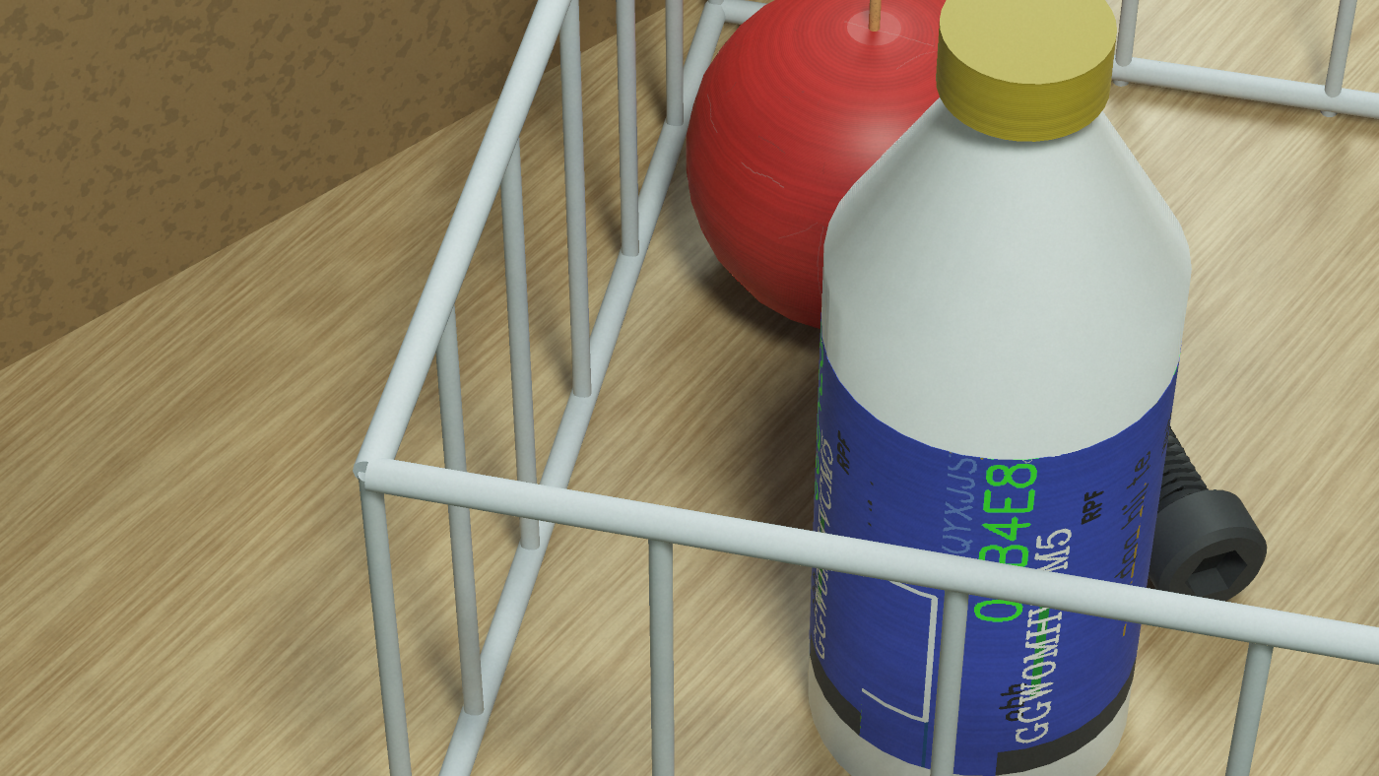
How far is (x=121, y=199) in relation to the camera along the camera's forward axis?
0.780m

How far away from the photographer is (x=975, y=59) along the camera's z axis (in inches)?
23.01

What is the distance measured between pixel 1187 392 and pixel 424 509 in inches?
6.79

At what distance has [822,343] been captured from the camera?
0.641 m

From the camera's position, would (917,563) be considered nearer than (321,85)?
Yes

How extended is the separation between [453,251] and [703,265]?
189 millimetres

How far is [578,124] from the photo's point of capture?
0.711 m

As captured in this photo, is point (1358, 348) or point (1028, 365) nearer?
point (1028, 365)

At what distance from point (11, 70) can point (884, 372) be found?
8.72 inches

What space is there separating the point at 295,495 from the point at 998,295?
0.213 metres

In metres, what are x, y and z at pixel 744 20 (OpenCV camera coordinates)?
(0.014, -0.091, 0.861)

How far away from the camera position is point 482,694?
0.707 meters

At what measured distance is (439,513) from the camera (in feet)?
2.480

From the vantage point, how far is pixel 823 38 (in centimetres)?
75.1

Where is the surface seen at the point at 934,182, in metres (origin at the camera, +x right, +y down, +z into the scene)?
(0.042, -0.036, 0.604)

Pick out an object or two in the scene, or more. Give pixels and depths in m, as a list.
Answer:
- bottle (995,399): 0.610 m

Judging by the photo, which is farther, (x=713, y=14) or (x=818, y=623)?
(x=713, y=14)

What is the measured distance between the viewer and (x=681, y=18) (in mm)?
807
